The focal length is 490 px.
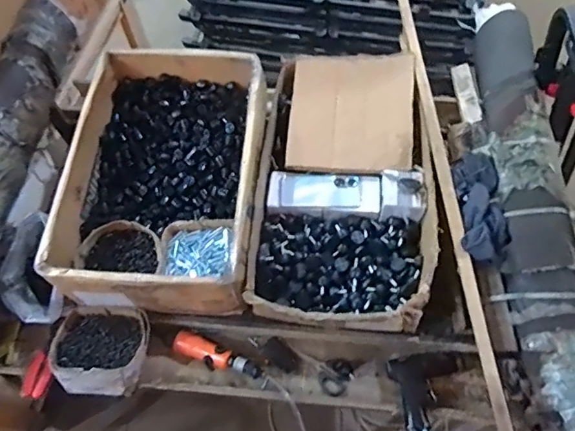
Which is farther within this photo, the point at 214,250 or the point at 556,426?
the point at 214,250

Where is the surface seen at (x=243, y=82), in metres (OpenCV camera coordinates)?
(-0.097, -0.296, 1.091)

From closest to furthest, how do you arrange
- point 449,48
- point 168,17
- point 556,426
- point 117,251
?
point 556,426 → point 117,251 → point 449,48 → point 168,17

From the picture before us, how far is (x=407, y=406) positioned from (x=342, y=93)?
0.64m

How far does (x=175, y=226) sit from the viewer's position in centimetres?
98.0

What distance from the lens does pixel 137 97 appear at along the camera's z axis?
3.644 feet

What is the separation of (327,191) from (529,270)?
39.8cm

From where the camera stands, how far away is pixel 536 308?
754mm

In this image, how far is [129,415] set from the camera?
5.000ft

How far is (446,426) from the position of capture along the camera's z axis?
1427 mm

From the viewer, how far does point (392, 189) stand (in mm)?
962

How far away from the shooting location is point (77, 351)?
905mm

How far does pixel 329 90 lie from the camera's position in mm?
1058

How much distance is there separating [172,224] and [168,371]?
0.29m

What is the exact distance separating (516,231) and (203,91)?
2.349ft

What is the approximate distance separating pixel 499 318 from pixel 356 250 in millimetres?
284

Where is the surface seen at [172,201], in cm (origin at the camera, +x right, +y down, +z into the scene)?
(-24.2, -2.9, 102.4)

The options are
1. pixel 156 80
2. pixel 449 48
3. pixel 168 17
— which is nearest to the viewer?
pixel 156 80

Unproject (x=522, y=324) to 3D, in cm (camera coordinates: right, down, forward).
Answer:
(36.5, 17.0, 75.8)

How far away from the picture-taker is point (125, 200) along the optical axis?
102.3cm

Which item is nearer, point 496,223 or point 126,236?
point 496,223

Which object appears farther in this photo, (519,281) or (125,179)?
(125,179)

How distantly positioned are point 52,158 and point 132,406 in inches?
31.42
